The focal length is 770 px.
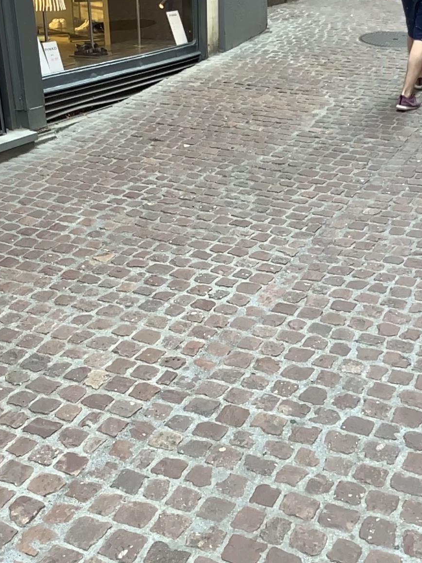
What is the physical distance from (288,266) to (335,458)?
137cm

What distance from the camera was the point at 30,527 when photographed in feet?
7.04

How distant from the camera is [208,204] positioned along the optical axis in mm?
4272

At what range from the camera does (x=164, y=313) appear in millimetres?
3212

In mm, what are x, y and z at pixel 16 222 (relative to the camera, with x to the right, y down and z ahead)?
(-1026, -308, 4131)

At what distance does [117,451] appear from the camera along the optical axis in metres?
2.44

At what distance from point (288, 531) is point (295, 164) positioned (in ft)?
10.1

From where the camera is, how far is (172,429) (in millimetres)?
2524

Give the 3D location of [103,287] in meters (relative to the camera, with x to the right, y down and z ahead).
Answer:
(-0.48, 0.03, 3.43)

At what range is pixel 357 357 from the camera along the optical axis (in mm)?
2841

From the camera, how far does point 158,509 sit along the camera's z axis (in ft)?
7.18

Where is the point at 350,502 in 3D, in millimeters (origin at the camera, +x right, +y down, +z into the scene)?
(397, 630, 2159)

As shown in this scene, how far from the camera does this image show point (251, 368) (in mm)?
2817

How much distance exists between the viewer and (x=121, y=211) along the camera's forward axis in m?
4.21
